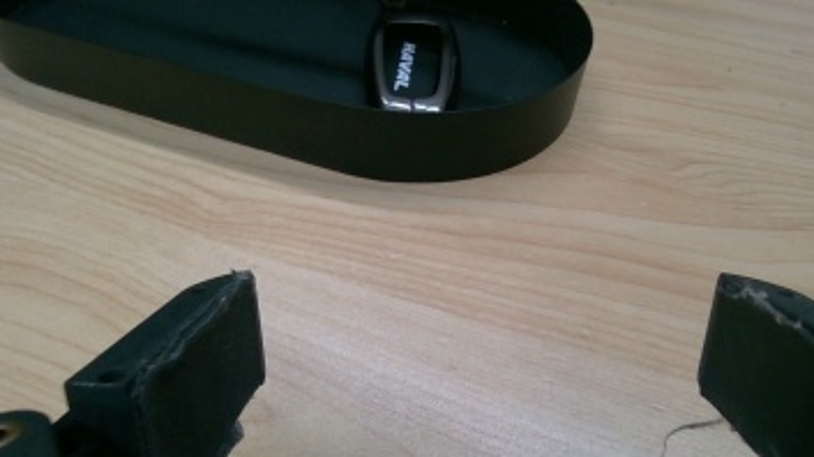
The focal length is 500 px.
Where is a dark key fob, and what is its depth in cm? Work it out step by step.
Position in the image: (411, 45)
Edges: (370, 62), (457, 62)
Apparent size = 457 - 370 = 87 px
Real size: about 3.8 cm
Distance = focal length * real size / apparent size = 500 * 3.8 / 87 = 21.8 cm
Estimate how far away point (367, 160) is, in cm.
18.4
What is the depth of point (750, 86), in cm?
25.3
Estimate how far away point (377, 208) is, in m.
0.180
